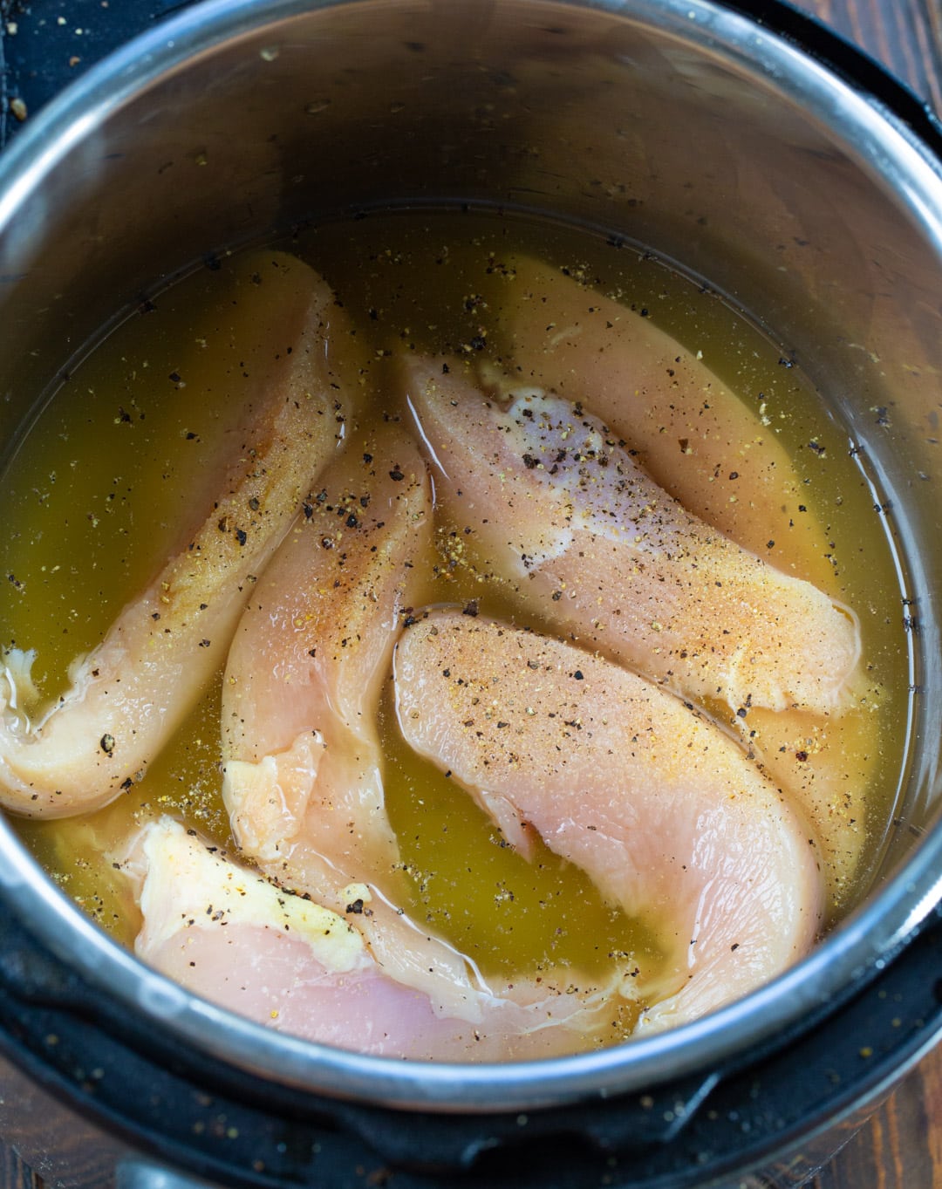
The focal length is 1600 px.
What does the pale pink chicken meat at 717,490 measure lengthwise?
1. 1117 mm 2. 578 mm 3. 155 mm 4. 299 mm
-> 3
